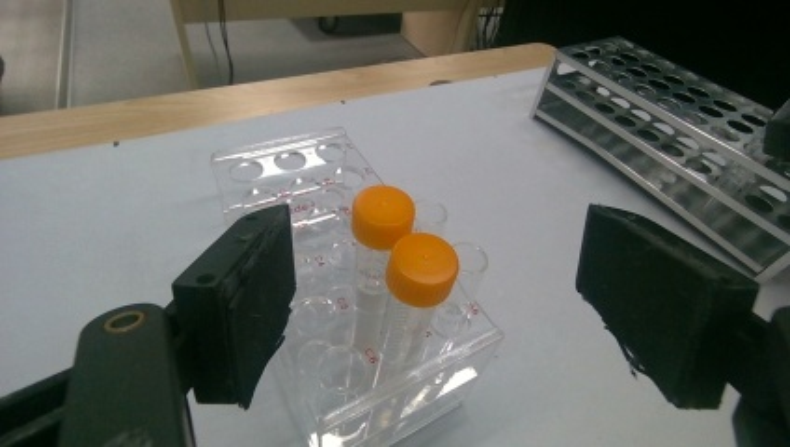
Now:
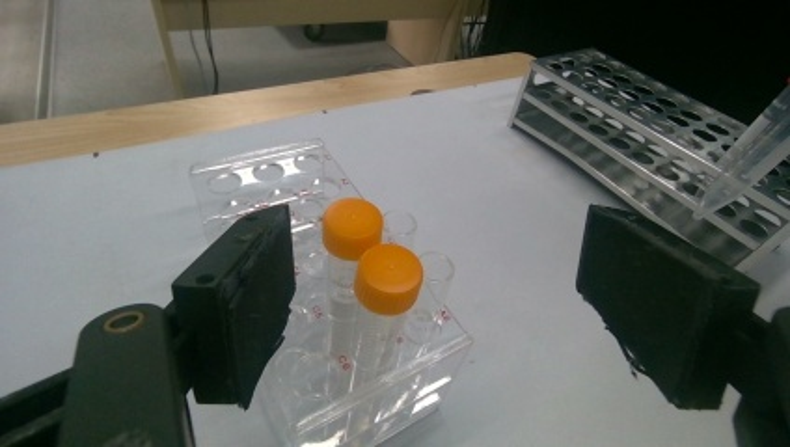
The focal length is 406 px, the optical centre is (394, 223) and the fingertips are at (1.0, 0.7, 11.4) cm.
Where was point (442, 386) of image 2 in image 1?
[467, 382]
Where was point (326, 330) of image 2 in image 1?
[351, 322]
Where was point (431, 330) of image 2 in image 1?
[460, 324]
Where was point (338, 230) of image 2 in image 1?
[368, 217]
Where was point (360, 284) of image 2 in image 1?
[393, 273]
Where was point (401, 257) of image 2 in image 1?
[435, 247]
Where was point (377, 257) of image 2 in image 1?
[410, 246]
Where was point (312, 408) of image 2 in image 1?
[336, 402]
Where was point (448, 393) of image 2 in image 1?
[472, 389]
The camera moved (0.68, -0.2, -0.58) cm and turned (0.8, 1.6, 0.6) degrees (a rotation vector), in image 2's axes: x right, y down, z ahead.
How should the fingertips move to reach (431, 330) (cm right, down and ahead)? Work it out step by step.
Match in image 1: (460, 324)
Lens distortion: small
Corrected for the turn = (460, 324) rotated by (-0.8, -1.6, -0.6) degrees = (450, 329)
Disparity in x = 450 - 431 = 19 px
Pixels from centre = 450 - 394 = 56 px
Depth = (focal length * move right - pixels from centre * move ahead) / disparity = (406 * 0.68 - 56 * (-0.58)) / 19 = (276.08 - (-32.48)) / 19 = 308.56 / 19 = 16.2 cm
Right of the camera = (x - centre x) * depth / focal length = (431 - 394) * 16.2 / 406 = 1.5 cm
Down from the camera = (y - centre y) * depth / focal length = (330 - 223) * 16.2 / 406 = 4.3 cm
From the fingertips = (right, down, depth) - fingertips = (1.5, 4.3, 16.2) - (1.0, 0.7, 11.4) = (0.5, 3.6, 4.8) cm
Between the fingers? no
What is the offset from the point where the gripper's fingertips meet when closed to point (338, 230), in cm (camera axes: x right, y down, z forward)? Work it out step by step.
Match in image 1: (368, 217)
Lens distortion: small
Corrected for the turn = (368, 217) rotated by (-0.8, -1.6, -0.6) degrees = (357, 223)
Disparity in x = 357 - 338 = 19 px
Pixels from centre = 357 - 394 = -37 px
Depth = (focal length * move right - pixels from centre * move ahead) / disparity = (406 * 0.68 - (-37) * (-0.58)) / 19 = (276.08 - 21.46) / 19 = 254.62 / 19 = 13.4 cm
Right of the camera = (x - centre x) * depth / focal length = (338 - 394) * 13.4 / 406 = -1.8 cm
Down from the camera = (y - centre y) * depth / focal length = (230 - 223) * 13.4 / 406 = 0.2 cm
From the fingertips = (right, down, depth) - fingertips = (-1.8, 0.2, 13.4) - (1.0, 0.7, 11.4) = (-2.8, -0.5, 2.0) cm
Between the fingers? no
